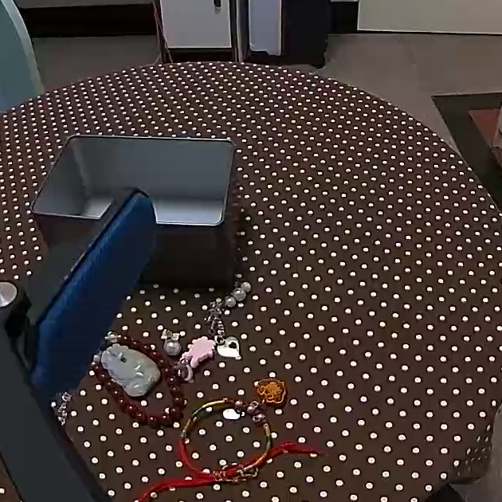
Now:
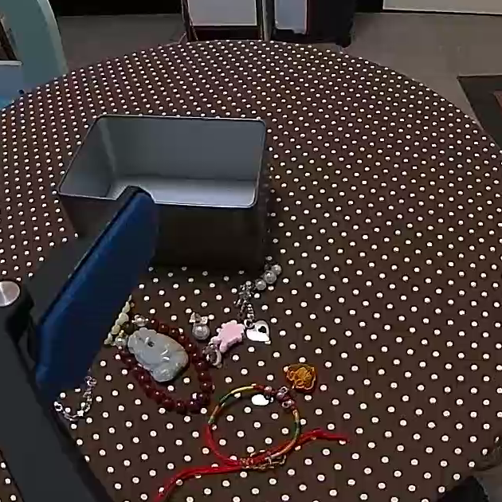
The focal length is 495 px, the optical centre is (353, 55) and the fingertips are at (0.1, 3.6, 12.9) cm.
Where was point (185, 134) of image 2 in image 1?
[157, 154]
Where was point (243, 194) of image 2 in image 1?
[213, 213]
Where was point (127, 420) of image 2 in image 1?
[101, 434]
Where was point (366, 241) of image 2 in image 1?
[334, 259]
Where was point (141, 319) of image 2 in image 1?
[114, 336]
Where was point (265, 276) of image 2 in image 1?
[235, 293]
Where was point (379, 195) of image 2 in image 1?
[348, 213]
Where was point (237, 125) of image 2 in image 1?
[207, 145]
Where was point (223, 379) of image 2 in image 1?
[195, 394]
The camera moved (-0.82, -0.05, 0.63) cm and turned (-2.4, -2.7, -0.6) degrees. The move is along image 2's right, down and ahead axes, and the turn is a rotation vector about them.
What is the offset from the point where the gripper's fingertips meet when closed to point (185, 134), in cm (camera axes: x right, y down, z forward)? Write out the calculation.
Match in image 1: (157, 154)
Lens distortion: too large to triangulate
Depth by eye ≈ 36.1 cm
Right of the camera ≈ -12.9 cm
Down from the camera ≈ 6.0 cm
From the fingertips = (right, down, depth) - fingertips = (-12.9, 6.0, 36.1) - (0.1, 3.6, 12.9) = (-13.0, 2.4, 23.2) cm
If I closed now, would that point be between the fingertips? no
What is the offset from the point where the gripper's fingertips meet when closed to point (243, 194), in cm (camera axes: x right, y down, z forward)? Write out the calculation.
Match in image 1: (213, 213)
Lens distortion: too large to triangulate
Depth by eye ≈ 36.8 cm
Right of the camera ≈ -8.6 cm
Down from the camera ≈ 10.9 cm
From the fingertips = (right, down, depth) - fingertips = (-8.6, 10.9, 36.8) - (0.1, 3.6, 12.9) = (-8.7, 7.3, 23.9) cm
If I closed now, would that point be between the fingertips? no
